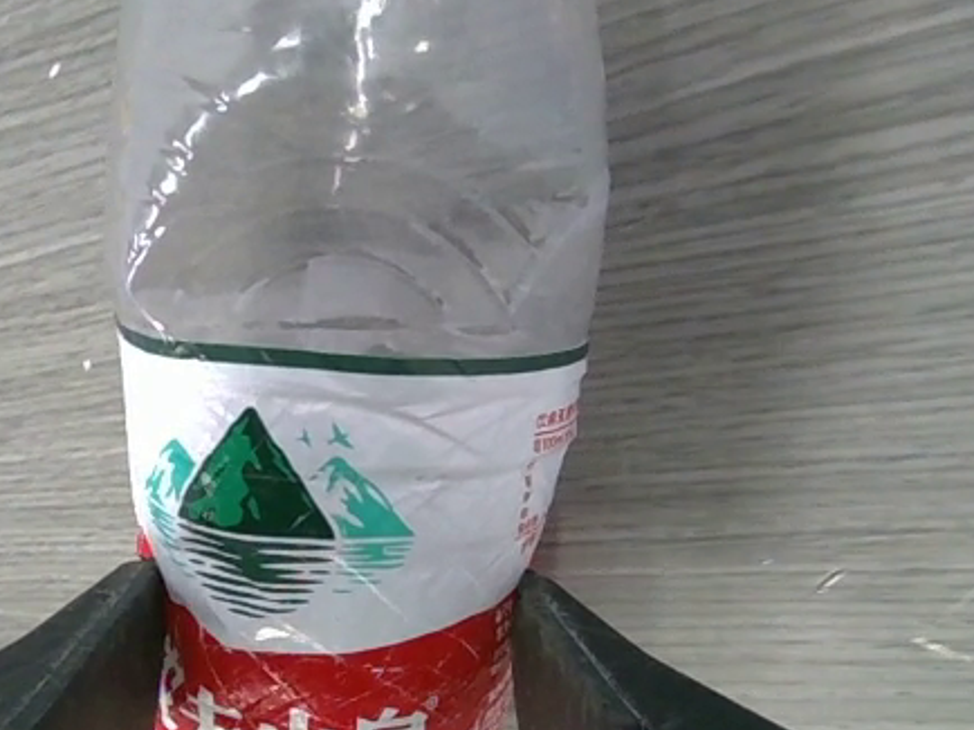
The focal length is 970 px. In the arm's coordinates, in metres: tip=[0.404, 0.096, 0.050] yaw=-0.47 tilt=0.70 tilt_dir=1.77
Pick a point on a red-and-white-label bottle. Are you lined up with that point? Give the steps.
Red-and-white-label bottle: pixel (353, 504)
Spot straight below the gripper: (335, 593)
Error right in the picture: about 0.011 m
Error up in the picture: about 0.022 m
Picture right, in the arm's axes = (cos(yaw), sin(yaw)) = (cos(-0.47), sin(-0.47)) = (0.892, -0.453)
Picture up, in the arm's axes = (-sin(yaw), cos(yaw)) = (0.453, 0.892)
Move = error right * picture right + error up * picture up = 0.011 * (0.892, -0.453) + 0.022 * (0.453, 0.892) = (0.020, 0.015) m
New position = tip + move = (0.404, 0.096) + (0.020, 0.015) = (0.424, 0.111) m
Length of the move = sqrt(0.020^2 + 0.015^2) = 0.025 m
Lined up (within 0.02 m)? 0.025 >= 0.02, so no
